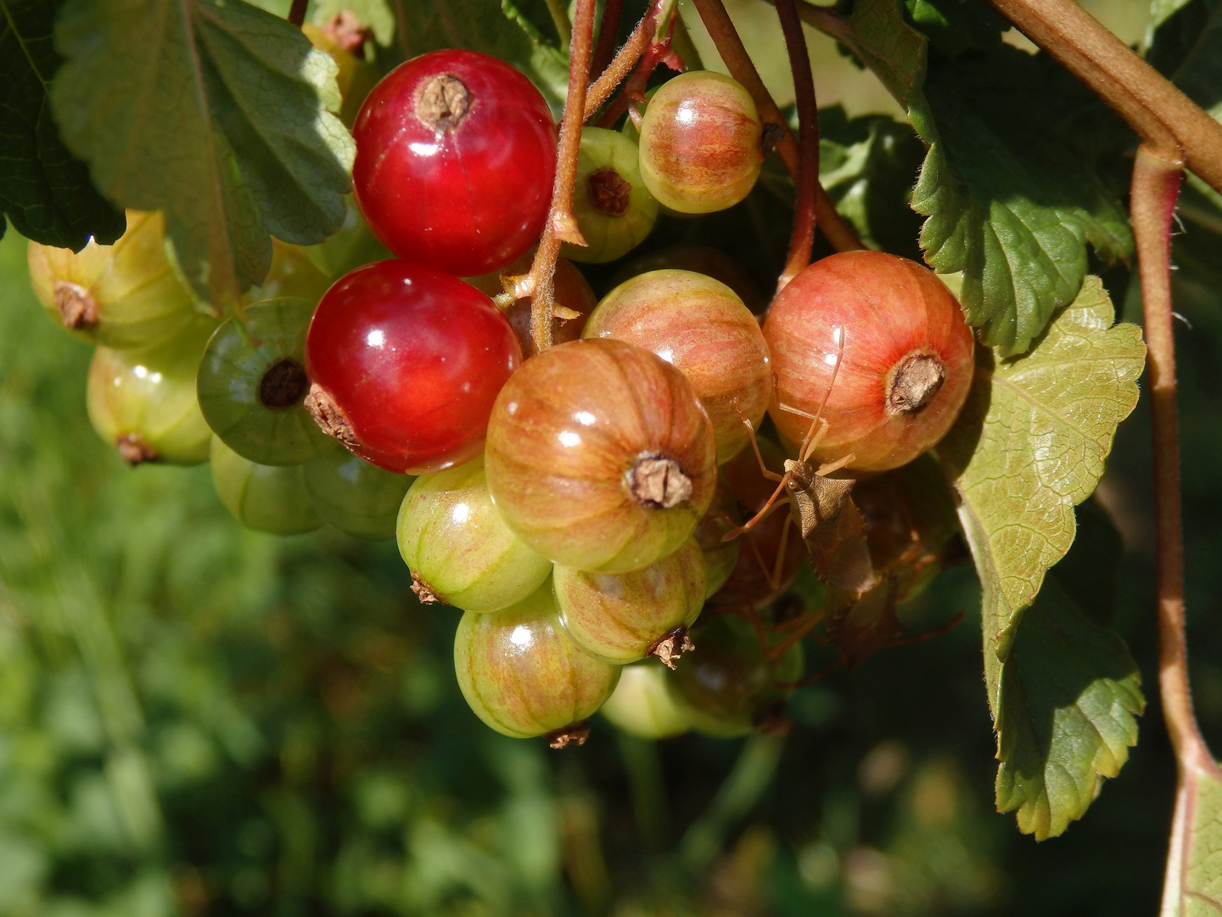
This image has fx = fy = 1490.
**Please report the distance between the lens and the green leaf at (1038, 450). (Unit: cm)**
6.8 cm, roughly.

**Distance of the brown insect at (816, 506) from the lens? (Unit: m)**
Approximately 0.068 m.

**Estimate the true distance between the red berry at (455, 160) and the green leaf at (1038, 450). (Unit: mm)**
Around 29 mm.

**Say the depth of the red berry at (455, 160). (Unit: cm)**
About 6.3 cm from the camera.

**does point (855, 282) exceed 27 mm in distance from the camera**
Yes

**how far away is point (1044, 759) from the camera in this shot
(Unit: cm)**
I'd estimate 7.3 cm.

